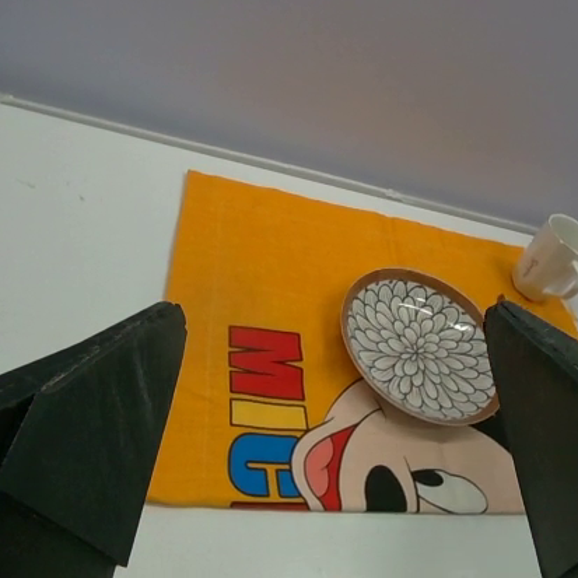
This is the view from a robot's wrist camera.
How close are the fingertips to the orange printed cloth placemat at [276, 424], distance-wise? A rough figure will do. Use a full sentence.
Right now, the orange printed cloth placemat is 38 centimetres from the gripper tips.
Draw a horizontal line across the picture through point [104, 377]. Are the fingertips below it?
No.
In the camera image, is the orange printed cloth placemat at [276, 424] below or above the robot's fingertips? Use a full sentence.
The orange printed cloth placemat at [276, 424] appears below the robot's fingertips in the camera image.
